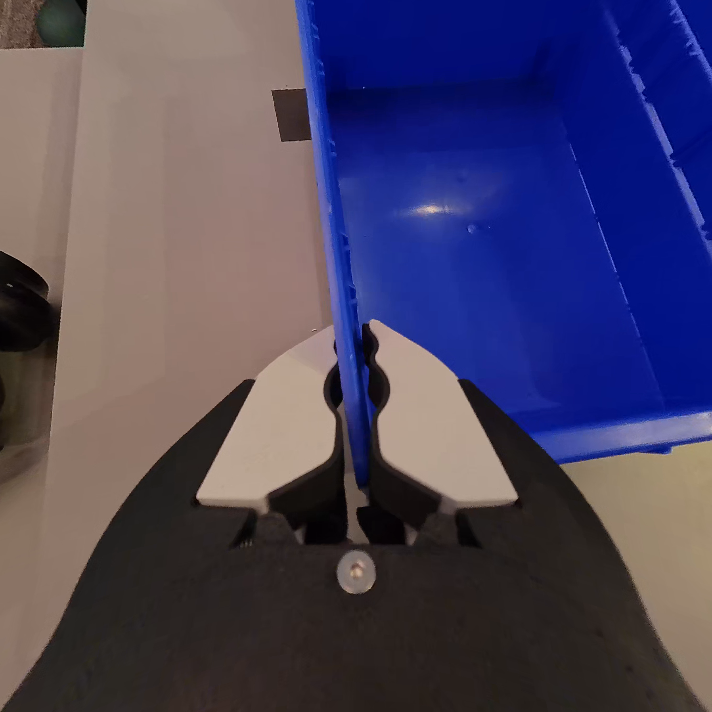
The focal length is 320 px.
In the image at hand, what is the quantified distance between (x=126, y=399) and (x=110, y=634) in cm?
17.4

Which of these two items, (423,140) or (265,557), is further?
(423,140)

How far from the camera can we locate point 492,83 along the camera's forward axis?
249 mm

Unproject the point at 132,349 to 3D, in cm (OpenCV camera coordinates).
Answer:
(-13.5, -0.4, 19.3)

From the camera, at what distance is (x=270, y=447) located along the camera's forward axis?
7.3 cm

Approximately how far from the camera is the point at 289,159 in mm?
230

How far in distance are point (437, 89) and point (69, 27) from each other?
157.3 cm

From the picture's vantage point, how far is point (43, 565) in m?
0.16

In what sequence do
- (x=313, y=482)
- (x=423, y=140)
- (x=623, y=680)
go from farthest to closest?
(x=423, y=140) → (x=313, y=482) → (x=623, y=680)

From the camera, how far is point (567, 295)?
0.699ft

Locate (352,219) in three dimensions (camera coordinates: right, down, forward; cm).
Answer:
(-0.3, -9.4, 21.9)

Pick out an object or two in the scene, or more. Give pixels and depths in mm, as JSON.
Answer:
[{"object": "empty blue plastic box", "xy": [490, 260], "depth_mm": 217}, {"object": "pale grey desk", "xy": [182, 219], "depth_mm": 215}]

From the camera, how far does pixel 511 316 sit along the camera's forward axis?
20.8 centimetres

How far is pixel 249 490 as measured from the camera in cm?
6.5

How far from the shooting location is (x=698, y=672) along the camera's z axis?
0.17 meters

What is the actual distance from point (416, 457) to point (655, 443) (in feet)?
0.40

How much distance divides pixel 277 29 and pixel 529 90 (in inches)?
8.24

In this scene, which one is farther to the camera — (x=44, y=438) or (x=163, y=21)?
(x=163, y=21)
